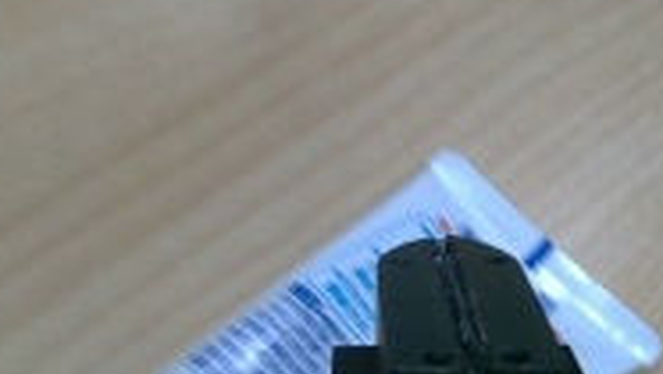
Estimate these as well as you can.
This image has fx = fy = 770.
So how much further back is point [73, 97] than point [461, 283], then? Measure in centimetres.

by 9.0cm

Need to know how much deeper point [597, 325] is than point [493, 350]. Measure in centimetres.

Looks like 7.6cm.

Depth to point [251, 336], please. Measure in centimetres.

Depth: 15.2cm.

